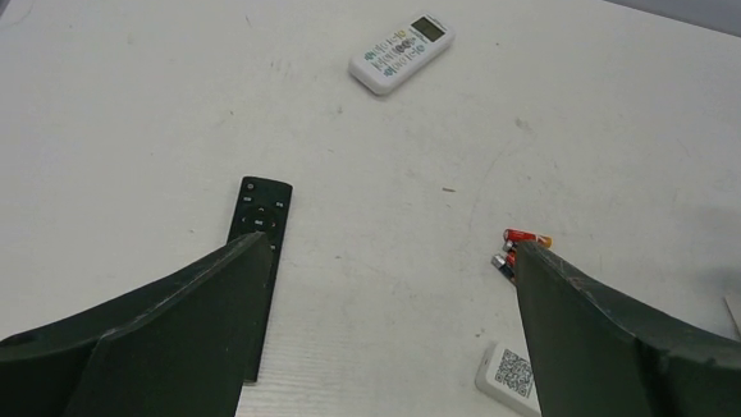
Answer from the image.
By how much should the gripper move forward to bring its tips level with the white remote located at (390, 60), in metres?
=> about 0.325 m
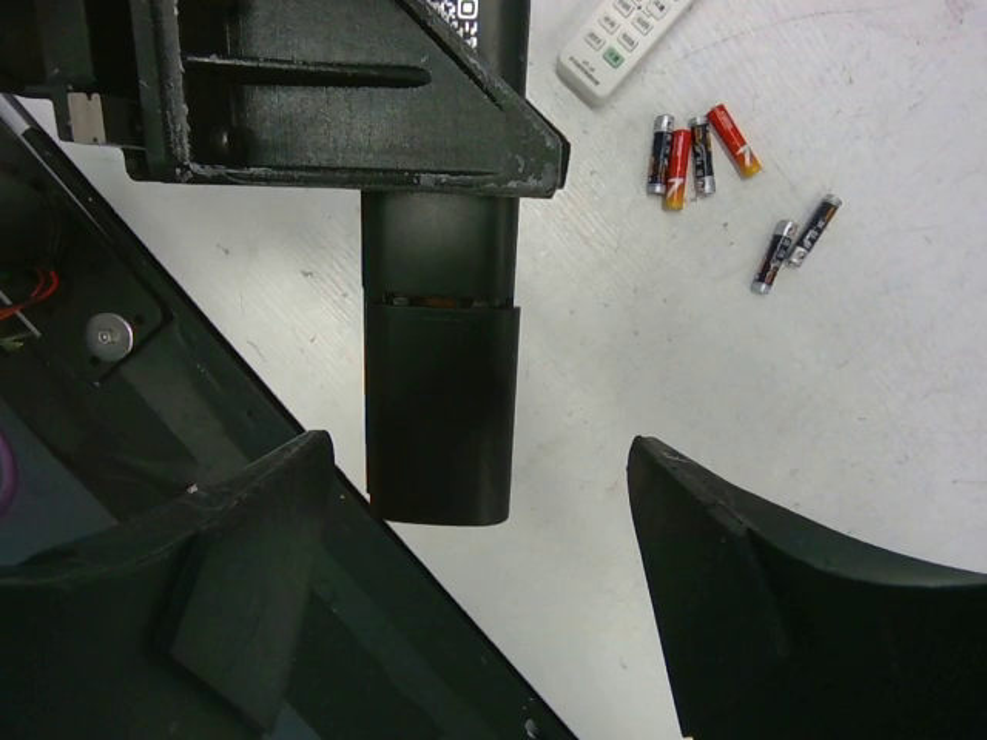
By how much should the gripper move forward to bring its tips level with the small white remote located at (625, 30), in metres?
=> about 0.257 m
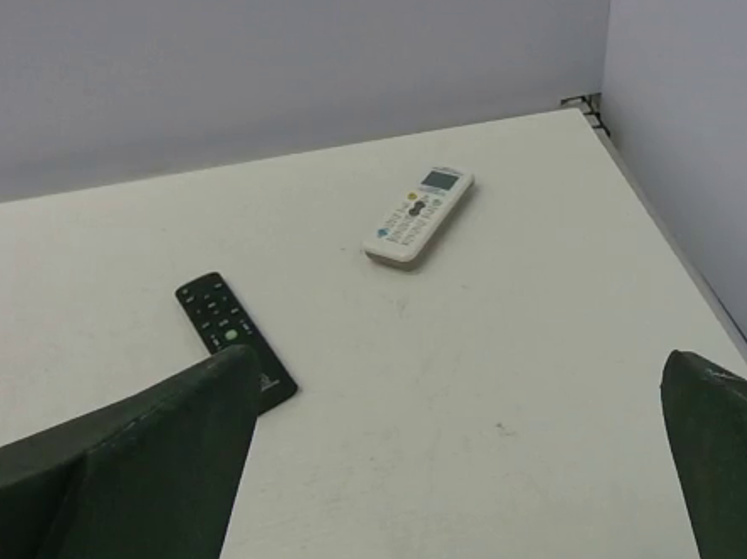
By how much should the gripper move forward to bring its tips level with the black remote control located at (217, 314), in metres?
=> about 0.231 m
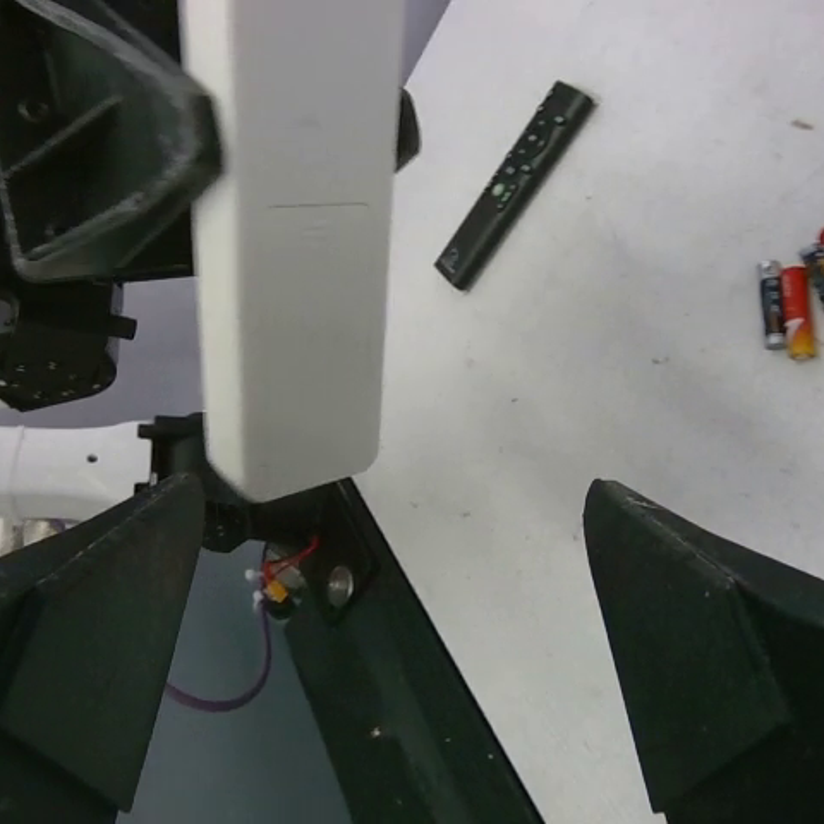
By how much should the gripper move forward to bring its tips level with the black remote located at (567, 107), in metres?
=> about 0.350 m
